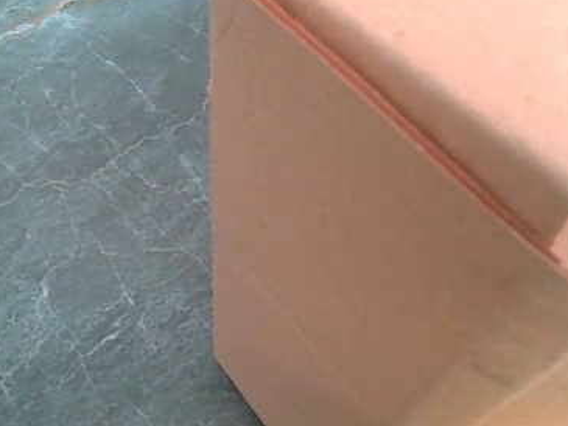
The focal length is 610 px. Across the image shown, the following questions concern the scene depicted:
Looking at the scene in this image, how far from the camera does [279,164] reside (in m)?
0.073

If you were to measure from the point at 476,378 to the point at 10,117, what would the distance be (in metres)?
0.144

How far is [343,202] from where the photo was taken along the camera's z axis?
0.218ft

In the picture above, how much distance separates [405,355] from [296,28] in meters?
0.039

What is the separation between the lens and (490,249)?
5.2 centimetres

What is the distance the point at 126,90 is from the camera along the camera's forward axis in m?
0.175

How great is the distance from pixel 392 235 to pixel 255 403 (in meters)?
0.080

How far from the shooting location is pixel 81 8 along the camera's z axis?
187mm

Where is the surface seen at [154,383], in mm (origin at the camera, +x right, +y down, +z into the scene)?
(-29, 39, 137)

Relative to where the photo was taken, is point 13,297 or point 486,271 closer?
point 486,271

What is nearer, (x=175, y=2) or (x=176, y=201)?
(x=176, y=201)

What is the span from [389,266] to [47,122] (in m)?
0.129

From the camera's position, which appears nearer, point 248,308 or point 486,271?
point 486,271

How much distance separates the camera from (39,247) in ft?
0.487

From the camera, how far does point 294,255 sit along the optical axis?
81 millimetres

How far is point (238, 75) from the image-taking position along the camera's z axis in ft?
0.232

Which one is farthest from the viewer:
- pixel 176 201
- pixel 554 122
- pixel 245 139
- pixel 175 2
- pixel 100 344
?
pixel 175 2

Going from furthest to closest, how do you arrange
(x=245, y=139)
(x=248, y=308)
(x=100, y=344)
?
(x=100, y=344) > (x=248, y=308) > (x=245, y=139)

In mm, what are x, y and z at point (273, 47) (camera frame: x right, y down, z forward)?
(-1, -16, 63)

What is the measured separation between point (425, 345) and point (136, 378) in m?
0.088

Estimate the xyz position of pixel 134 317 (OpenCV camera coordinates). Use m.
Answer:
(-0.035, 0.025, 0.143)

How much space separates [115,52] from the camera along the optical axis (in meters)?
0.181
